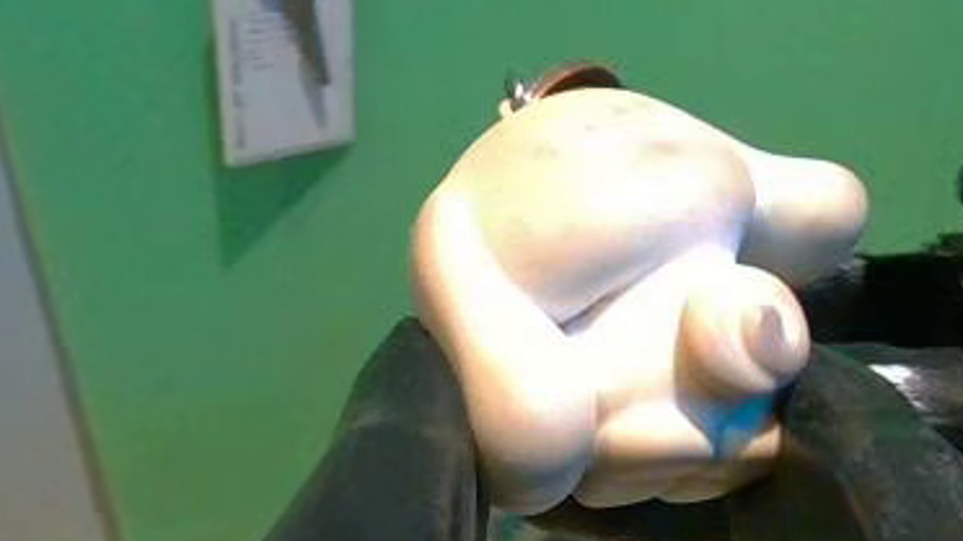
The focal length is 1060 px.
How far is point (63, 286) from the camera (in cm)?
40.1
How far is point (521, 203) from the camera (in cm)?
9.3
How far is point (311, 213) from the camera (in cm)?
42.1
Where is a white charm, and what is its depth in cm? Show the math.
Pixel: (601, 293)
Edge pixels: (536, 513), (681, 109)
Span in pixels = √((681 − 536)² + (513 − 109)²) = 429 px
True span ≈ 4.0 cm
Depth = focal length × true span ÷ span in pixels = 1060 × 4.0 ÷ 429 = 9.9 cm
